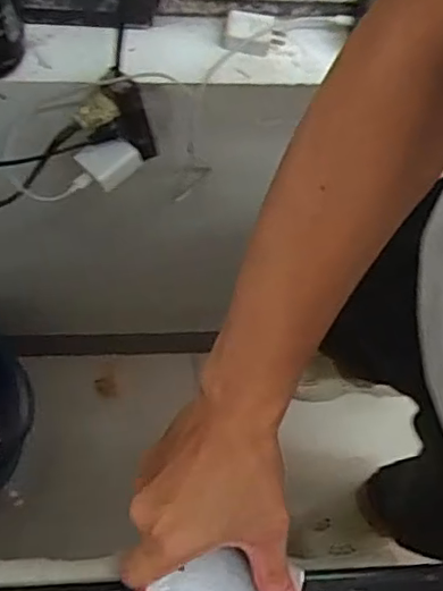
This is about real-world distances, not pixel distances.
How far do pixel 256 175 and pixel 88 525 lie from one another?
0.774 meters

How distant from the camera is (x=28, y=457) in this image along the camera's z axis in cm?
128.0

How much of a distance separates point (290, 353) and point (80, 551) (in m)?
0.962

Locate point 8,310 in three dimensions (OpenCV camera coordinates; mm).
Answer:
(-383, 25, 1165)

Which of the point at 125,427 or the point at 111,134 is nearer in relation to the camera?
the point at 111,134

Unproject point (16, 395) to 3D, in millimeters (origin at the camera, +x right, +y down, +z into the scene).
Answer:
(-335, 161, 1073)

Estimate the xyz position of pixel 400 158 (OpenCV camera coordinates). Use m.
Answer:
(0.087, -0.067, 0.311)

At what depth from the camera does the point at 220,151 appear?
721 millimetres

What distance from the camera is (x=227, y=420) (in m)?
0.388

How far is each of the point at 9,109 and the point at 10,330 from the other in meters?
0.650

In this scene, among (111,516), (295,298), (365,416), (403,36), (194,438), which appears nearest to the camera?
(403,36)

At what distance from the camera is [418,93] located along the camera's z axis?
11.41 inches

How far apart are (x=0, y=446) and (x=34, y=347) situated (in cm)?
35.9

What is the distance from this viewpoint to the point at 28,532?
1.191m

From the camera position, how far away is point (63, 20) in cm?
66.0

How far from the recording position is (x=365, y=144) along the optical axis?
1.008 ft

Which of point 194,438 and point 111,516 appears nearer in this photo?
point 194,438

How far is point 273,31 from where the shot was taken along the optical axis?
668 millimetres

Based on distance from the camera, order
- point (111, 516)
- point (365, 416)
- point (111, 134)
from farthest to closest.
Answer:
point (365, 416) > point (111, 516) > point (111, 134)

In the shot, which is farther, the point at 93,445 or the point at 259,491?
the point at 93,445

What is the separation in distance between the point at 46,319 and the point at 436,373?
0.870 m

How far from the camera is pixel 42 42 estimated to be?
2.177 ft

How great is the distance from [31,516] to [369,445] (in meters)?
0.676
